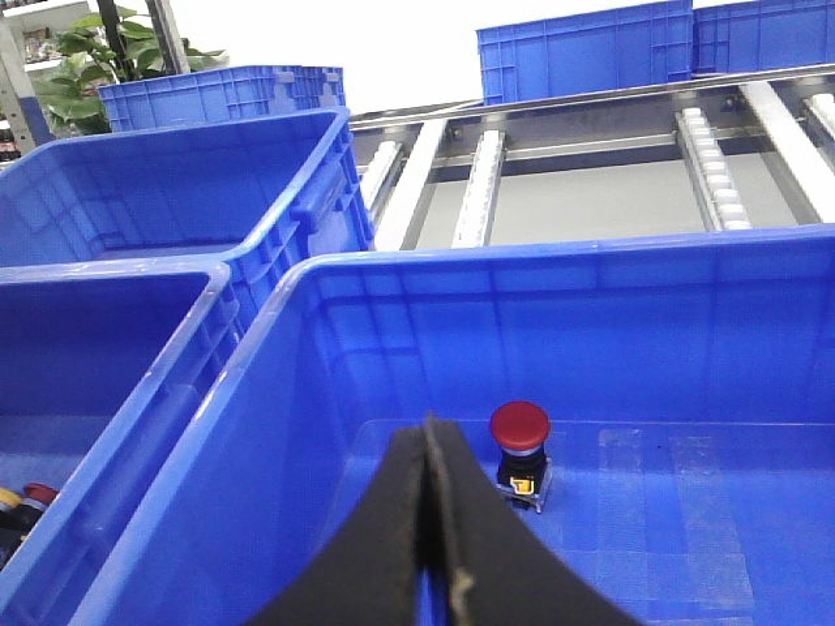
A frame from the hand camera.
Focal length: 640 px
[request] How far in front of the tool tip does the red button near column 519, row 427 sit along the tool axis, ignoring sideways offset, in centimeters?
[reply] 24.9cm ahead.
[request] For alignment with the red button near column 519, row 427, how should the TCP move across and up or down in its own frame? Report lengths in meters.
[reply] You'd move 0.064m to the right and 0.145m down.
